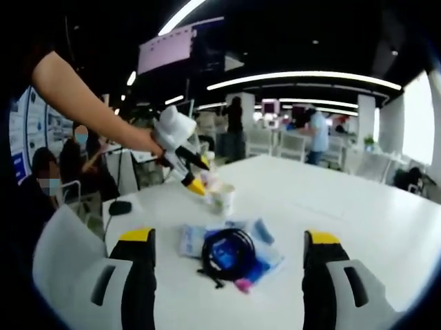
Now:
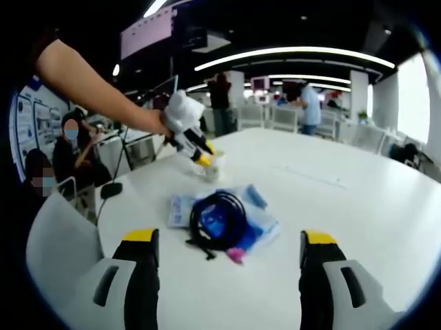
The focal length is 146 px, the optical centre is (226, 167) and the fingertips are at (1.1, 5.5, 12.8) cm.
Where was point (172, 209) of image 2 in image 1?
[184, 238]
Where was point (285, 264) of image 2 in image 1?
[289, 295]
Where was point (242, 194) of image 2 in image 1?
[251, 229]
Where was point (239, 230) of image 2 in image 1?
[248, 264]
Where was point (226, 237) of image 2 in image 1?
[235, 269]
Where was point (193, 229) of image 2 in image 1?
[205, 260]
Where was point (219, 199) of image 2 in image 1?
[230, 234]
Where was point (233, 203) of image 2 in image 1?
[243, 238]
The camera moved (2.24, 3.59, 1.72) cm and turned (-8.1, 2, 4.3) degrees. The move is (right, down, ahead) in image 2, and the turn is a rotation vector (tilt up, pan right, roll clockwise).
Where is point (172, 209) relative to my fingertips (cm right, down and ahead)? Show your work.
In image 1: (184, 238)
Lens distortion: large, but it has little effect on this depth
With the camera's turn undone = (184, 238) rotated by (8.1, -2, -4.3) degrees = (185, 217)
Disparity in x = 185 − 172 = 13 px
Pixels from centre = 185 − 226 = -41 px
Depth = (focal length × move right − pixels from centre × move ahead) ÷ disparity = (146 × 2.24 − (-41) × 1.72) ÷ 13 = (327.04 − (-70.52)) ÷ 13 = 397.56 ÷ 13 = 30.6 cm
Right of the camera ≈ -12.3 cm
Down from the camera ≈ 9.5 cm
Offset = (right, down, depth) − fingertips = (-12.3, 9.5, 30.6) − (1.1, 5.5, 12.8) = (-13.4, 4.0, 17.8) cm
Between the fingers? no
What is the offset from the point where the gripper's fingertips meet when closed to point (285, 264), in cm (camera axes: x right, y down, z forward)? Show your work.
In image 1: (289, 295)
Lens distortion: too large to triangulate
Estimated depth ≈ 18.7 cm
Right of the camera ≈ 9.6 cm
Down from the camera ≈ 15.9 cm
Offset = (right, down, depth) − fingertips = (9.6, 15.9, 18.7) − (1.1, 5.5, 12.8) = (8.5, 10.4, 5.9) cm
Between the fingers? no
